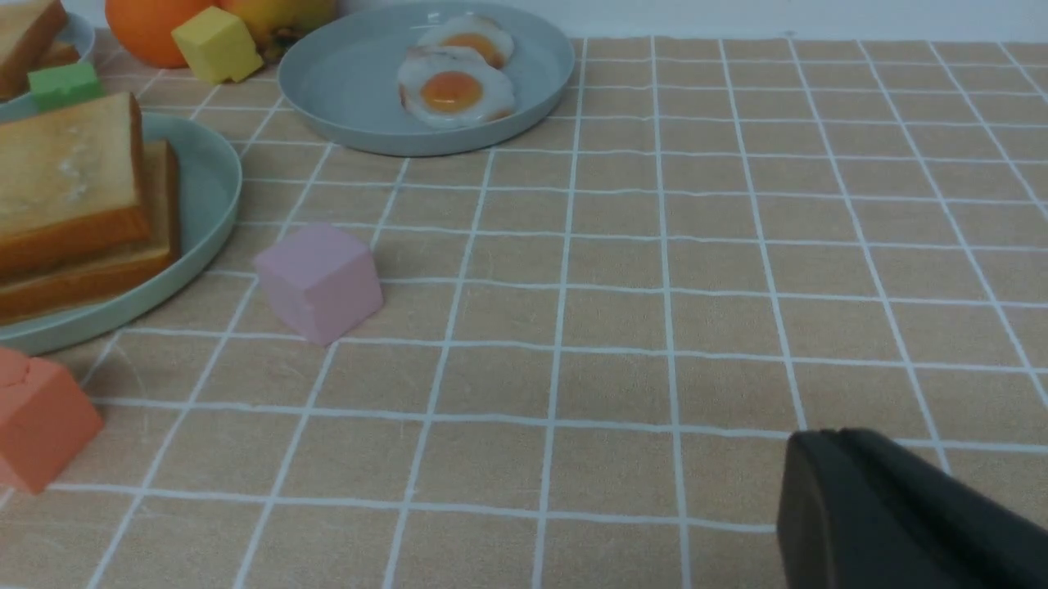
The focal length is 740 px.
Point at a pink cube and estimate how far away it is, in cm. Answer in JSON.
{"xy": [321, 281], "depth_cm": 30.1}
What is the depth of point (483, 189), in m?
0.404
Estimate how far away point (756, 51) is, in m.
0.516
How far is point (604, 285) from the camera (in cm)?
34.4
